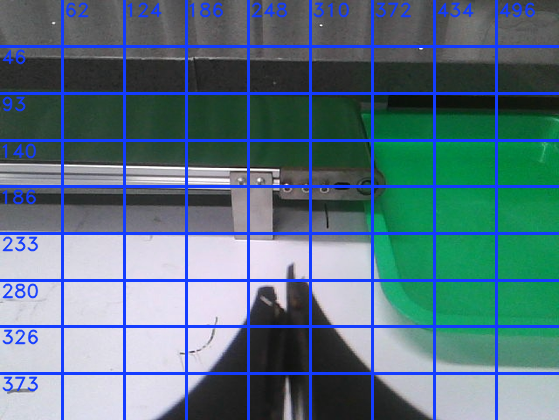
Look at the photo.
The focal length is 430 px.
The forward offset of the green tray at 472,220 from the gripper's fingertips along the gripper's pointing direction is twenty-seven centimetres.
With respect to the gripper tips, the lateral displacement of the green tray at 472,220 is seventeen centimetres to the right.
